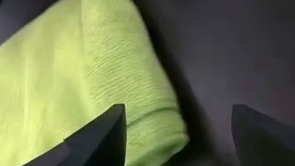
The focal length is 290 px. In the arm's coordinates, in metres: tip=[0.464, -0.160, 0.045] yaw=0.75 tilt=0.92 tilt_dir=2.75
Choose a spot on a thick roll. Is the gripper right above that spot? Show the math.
Thick roll: at (129, 76)
Going straight down, the gripper lands at: (218, 141)
Offset right in the picture ≈ -0.038 m
Offset up in the picture ≈ 0.034 m
Picture right, in the arm's axes = (cos(yaw), sin(yaw)) = (cos(0.75), sin(0.75)) = (0.732, 0.682)
Picture up, in the arm's axes = (-sin(yaw), cos(yaw)) = (-0.682, 0.732)
Move = offset right · picture right + offset up · picture up = -0.038 · (0.732, 0.682) + 0.034 · (-0.682, 0.732) = (-0.051, -0.001) m
Goal = tip + move = (0.464, -0.160) + (-0.051, -0.001) = (0.413, -0.161) m
Length of the move = √((-0.051)² + (-0.001)²) = 0.051 m
Lined up (within 0.02 m)? 0.051 ≥ 0.02, so no
